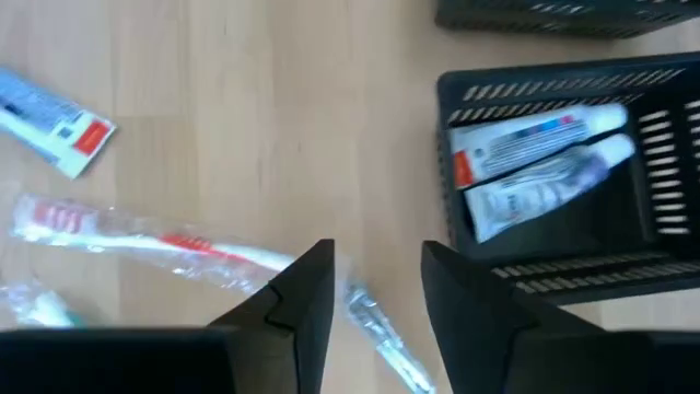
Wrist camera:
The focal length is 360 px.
### What distance is pixel <424, 208> from the camera at?
[a] 7 cm [b] 21 cm [c] 14 cm [d] 10 cm
[b]

### Can you tell if the toothbrushes @ <164, 246> is more than 10 cm away from the camera?
[a] No [b] Yes
[b]

### How far from the camera would you say pixel <83, 209> is?
[a] 19 cm [b] 37 cm
[a]

### What's the range from the camera to pixel <479, 92>?
[a] 35 cm [b] 18 cm [c] 69 cm [d] 9 cm
[b]

